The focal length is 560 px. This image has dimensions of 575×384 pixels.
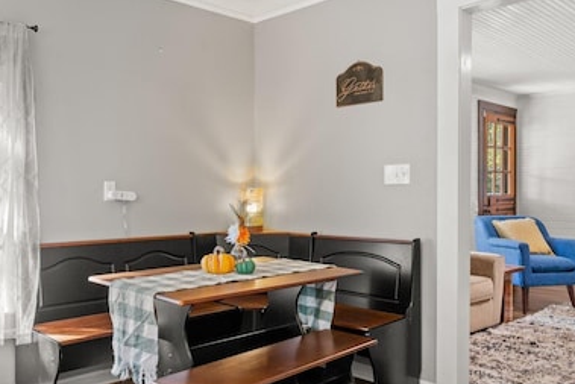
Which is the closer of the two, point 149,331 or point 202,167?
point 149,331

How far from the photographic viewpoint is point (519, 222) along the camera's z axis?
680 centimetres

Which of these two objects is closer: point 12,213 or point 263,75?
point 12,213

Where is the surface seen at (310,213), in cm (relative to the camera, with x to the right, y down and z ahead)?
(16, 16, 425)

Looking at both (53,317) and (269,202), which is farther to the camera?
(269,202)

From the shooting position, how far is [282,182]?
4.44 m

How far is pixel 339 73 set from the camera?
13.2 ft

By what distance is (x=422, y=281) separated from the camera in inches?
140

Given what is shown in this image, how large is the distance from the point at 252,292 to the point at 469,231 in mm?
1558

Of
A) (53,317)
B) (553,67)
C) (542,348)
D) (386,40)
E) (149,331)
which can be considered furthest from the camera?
(553,67)

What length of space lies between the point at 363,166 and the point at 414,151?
415 millimetres

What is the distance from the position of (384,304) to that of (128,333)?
169 centimetres

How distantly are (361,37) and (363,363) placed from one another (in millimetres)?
2214

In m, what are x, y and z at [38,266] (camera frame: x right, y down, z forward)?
(-1.43, 0.43, 3.10)

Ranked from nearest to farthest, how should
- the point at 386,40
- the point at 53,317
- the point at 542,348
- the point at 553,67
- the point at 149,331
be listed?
the point at 149,331 → the point at 53,317 → the point at 386,40 → the point at 542,348 → the point at 553,67

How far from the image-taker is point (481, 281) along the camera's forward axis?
198 inches

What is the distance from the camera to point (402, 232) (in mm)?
3676

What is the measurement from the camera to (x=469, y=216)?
347cm

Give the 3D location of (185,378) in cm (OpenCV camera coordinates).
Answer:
(-43, 79, 235)

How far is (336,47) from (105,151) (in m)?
1.77

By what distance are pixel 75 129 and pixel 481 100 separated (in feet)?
18.6

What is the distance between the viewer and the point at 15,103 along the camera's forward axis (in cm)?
302

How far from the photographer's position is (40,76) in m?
3.27
